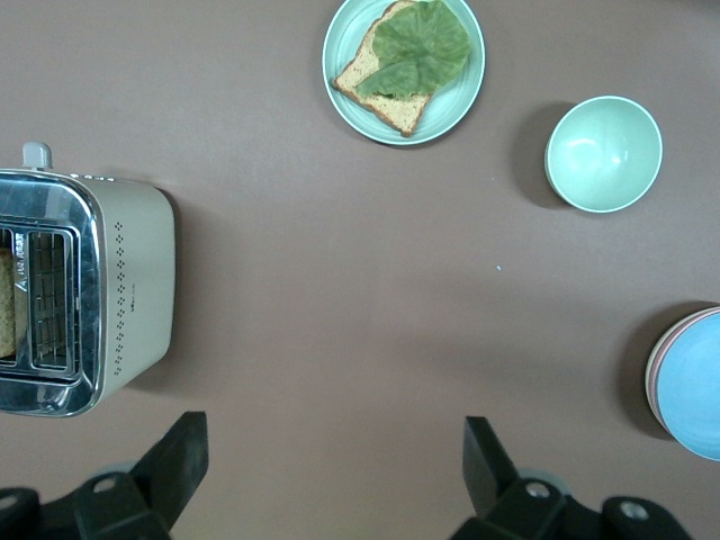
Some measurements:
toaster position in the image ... 84,294
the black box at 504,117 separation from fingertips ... Not in the image
